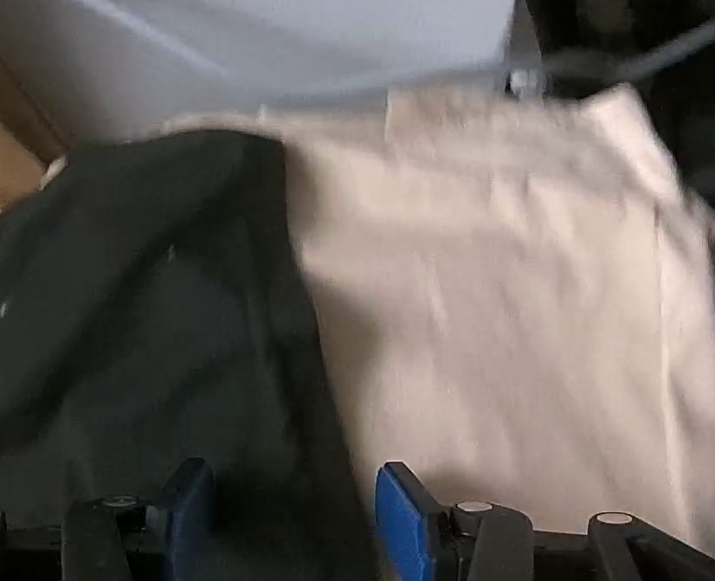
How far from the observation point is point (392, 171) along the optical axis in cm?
21.4

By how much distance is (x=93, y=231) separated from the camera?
195mm

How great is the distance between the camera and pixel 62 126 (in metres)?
0.265

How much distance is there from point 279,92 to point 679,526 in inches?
8.39

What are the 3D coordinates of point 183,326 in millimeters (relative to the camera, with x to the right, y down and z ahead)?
(-51, 10, 183)

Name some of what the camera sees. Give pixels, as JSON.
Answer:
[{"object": "grey cable", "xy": [660, 52]}]

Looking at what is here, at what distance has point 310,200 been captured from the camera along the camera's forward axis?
8.29 inches

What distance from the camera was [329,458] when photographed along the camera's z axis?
16.9 cm

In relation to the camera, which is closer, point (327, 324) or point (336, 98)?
point (327, 324)

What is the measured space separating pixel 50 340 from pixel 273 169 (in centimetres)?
9.0

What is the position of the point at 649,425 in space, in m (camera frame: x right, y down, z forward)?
(0.085, 0.038, 0.170)

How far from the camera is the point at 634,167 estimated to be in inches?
8.48

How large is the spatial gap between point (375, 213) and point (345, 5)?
81 mm

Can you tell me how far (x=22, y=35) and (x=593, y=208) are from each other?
22.5 centimetres

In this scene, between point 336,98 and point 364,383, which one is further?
point 336,98

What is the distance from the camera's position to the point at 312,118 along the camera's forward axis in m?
0.229

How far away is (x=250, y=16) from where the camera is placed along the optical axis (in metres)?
0.224

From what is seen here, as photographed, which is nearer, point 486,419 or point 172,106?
point 486,419
